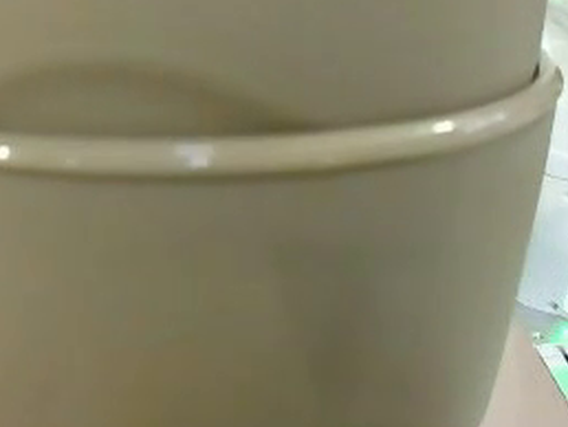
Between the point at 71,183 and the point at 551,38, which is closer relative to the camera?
the point at 71,183

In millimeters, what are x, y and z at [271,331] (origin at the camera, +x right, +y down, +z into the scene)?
(-1, 9, 63)

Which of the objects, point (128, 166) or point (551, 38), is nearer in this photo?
point (128, 166)

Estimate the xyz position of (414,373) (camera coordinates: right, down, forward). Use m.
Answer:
(0.012, 0.015, 0.073)

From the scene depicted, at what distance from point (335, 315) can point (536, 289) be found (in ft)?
2.730

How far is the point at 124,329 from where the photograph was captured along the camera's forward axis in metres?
0.062

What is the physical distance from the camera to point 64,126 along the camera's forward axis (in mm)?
57

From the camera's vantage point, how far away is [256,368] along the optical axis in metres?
0.065

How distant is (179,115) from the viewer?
0.185 feet

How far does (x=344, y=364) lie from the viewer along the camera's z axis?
6.7 cm

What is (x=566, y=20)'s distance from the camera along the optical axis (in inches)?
28.19

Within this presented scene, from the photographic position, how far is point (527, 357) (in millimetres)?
521

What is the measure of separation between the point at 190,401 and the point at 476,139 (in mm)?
32

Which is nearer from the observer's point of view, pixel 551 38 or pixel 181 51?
pixel 181 51

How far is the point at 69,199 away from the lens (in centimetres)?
5.7

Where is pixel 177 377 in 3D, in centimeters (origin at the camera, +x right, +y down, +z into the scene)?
(-0.8, 1.3, 6.4)

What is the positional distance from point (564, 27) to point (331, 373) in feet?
2.445

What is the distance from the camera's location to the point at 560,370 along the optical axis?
756 mm
